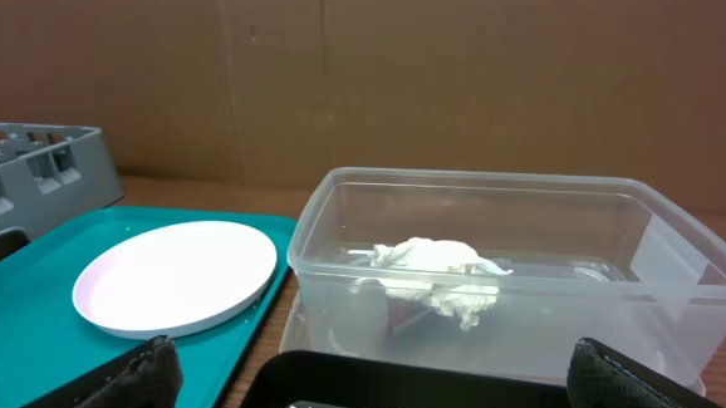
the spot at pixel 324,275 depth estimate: 27.2 cm
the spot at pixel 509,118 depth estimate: 55.5 cm
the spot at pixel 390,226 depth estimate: 43.8 cm
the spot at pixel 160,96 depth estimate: 63.1 cm
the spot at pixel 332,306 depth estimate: 28.4 cm
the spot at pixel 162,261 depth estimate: 44.2 cm
